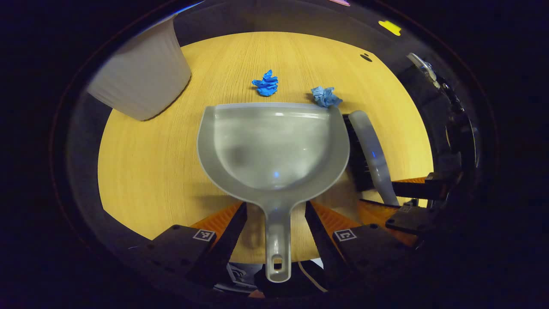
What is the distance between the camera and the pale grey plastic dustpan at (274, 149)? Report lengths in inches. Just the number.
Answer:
6
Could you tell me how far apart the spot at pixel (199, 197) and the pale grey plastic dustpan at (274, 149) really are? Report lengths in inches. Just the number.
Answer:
5
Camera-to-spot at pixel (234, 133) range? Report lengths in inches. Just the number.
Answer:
7
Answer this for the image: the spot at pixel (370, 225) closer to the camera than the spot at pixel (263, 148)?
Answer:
yes
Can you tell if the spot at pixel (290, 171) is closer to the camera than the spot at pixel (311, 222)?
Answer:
no
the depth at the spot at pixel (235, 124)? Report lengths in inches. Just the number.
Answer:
7
